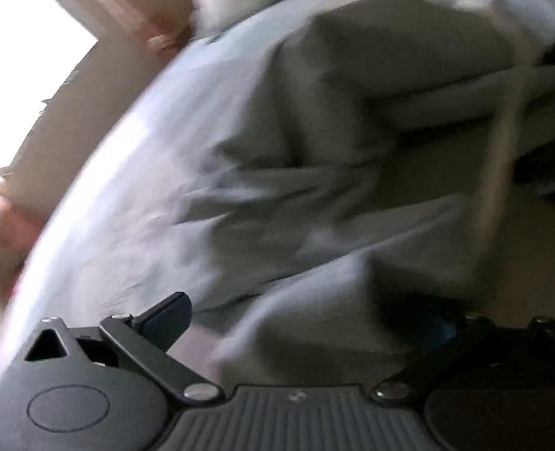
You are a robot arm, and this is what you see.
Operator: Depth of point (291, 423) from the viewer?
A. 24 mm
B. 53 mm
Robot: B.
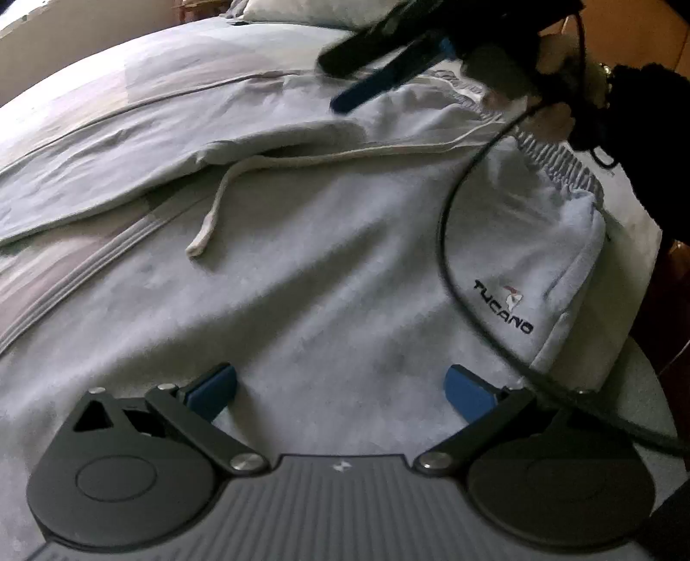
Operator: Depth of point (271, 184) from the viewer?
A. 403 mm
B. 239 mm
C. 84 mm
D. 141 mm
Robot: B.
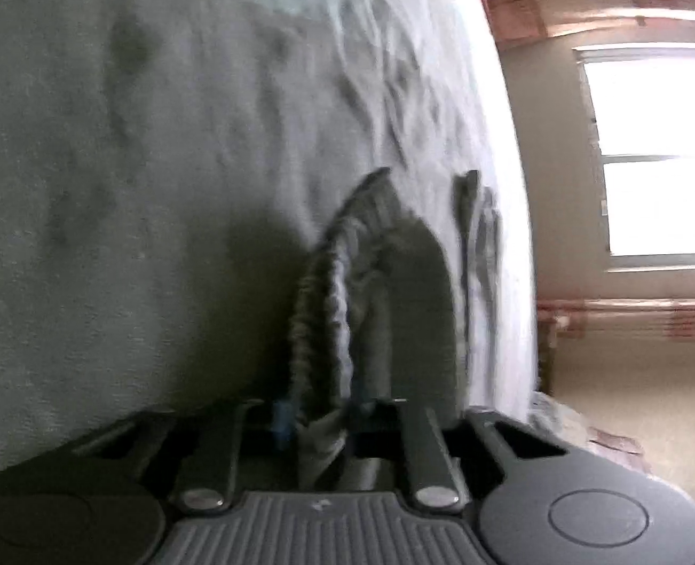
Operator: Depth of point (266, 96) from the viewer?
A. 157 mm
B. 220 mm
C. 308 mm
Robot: A.
